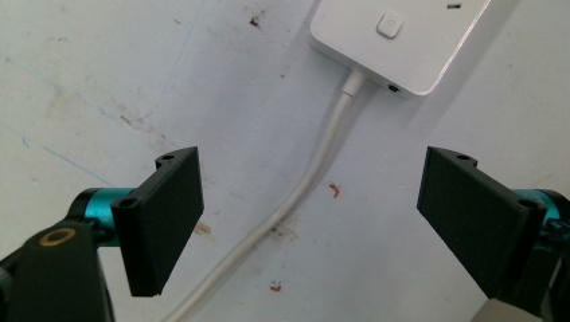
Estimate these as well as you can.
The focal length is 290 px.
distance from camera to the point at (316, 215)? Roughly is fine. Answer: about 23 cm
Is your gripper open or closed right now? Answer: The gripper is open, with its fingers held apart.
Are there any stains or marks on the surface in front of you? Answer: Yes, there are several.
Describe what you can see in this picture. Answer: Two black gripper fingers with teal parts reach in over a marked, whitish surface, where a white box-like device with a button has a white cable running from it.
